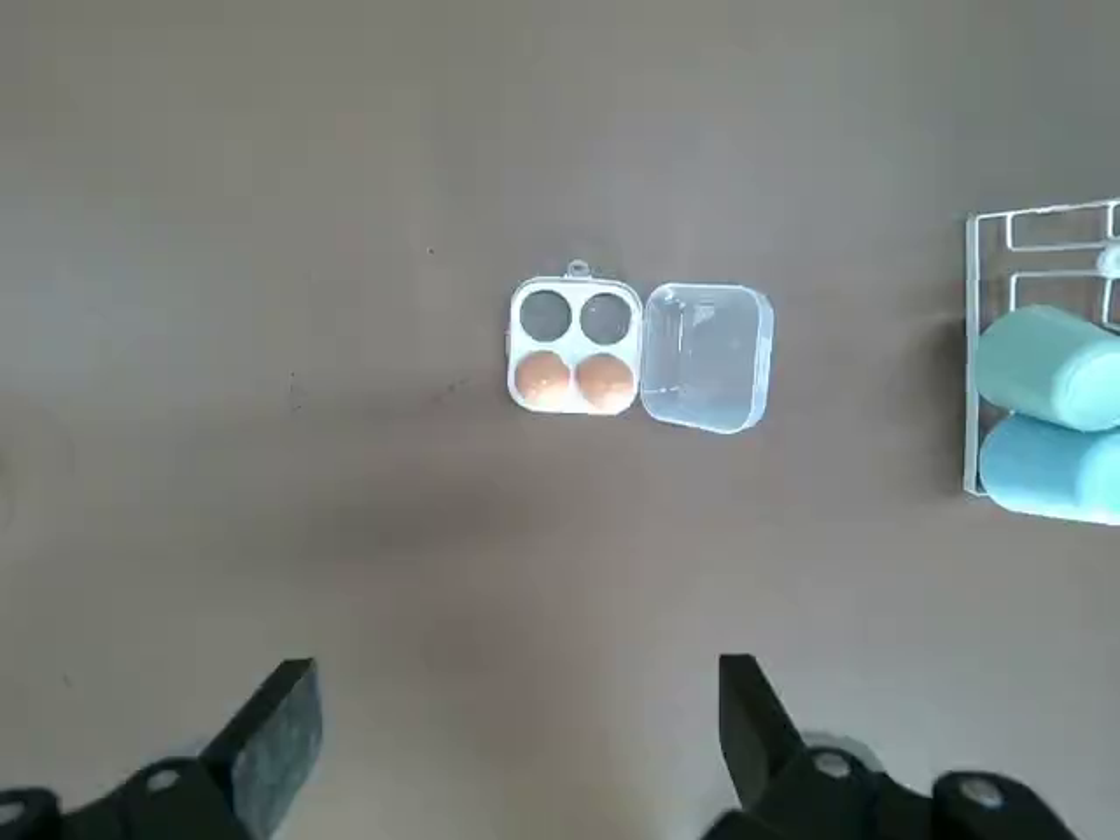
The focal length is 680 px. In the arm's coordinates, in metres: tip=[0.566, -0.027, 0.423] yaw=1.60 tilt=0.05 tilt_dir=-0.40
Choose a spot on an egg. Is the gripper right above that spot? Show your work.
Egg: at (604, 377)
Going straight down, the gripper lands at: (563, 414)
Offset right in the picture ≈ 0.032 m
Offset up in the picture ≈ 0.030 m
Picture right, in the arm's axes = (cos(yaw), sin(yaw)) = (cos(1.60), sin(1.60)) = (-0.029, 1.000)
Picture up, in the arm's axes = (-sin(yaw), cos(yaw)) = (-1.000, -0.029)
Move = offset right · picture right + offset up · picture up = 0.032 · (-0.029, 1.000) + 0.030 · (-1.000, -0.029) = (-0.031, 0.031) m
Goal = tip + move = (0.566, -0.027) + (-0.031, 0.031) = (0.535, 0.004) m
Length of the move = √((-0.031)² + 0.031²) = 0.044 m
Lined up (within 0.02 m)? 0.044 ≥ 0.02, so no
